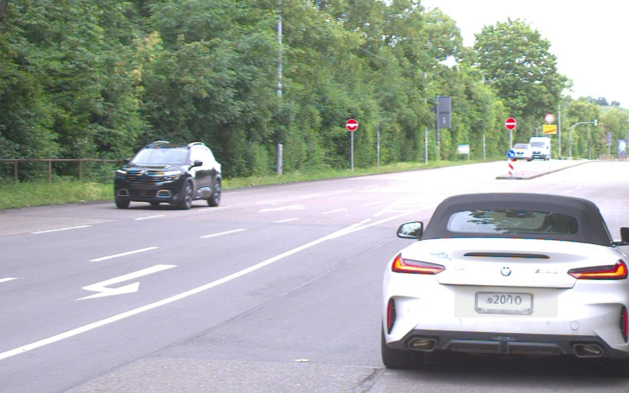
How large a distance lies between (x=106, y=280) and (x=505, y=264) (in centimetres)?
986

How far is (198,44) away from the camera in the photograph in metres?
57.0

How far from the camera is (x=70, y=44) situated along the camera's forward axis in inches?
1917

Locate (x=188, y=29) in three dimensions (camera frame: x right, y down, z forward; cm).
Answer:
(-440, -582, 5701)

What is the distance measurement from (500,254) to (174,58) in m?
42.3

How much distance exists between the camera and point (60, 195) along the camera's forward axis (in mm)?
40291

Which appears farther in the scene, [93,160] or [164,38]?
[164,38]

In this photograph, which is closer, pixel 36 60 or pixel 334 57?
pixel 36 60

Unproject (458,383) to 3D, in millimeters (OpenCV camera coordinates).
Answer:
(1004, 1295, 11333)

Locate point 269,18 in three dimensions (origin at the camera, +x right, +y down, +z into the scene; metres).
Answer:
(-1.76, -6.99, 64.11)

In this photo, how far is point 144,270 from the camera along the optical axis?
21.6 metres

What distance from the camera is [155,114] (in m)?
52.8

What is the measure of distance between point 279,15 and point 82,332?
149ft

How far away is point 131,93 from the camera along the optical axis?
49.6m

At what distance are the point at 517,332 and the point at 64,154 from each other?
3599 cm

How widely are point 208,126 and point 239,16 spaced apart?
402 cm

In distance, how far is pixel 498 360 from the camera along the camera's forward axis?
10744mm

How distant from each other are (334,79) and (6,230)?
167 feet

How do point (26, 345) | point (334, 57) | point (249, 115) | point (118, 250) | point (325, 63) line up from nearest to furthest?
point (26, 345), point (118, 250), point (249, 115), point (334, 57), point (325, 63)

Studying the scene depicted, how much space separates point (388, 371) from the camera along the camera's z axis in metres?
11.3

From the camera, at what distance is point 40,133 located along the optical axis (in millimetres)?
43179

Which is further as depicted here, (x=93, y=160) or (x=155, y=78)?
(x=155, y=78)

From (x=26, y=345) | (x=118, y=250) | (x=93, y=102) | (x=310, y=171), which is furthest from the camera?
(x=310, y=171)
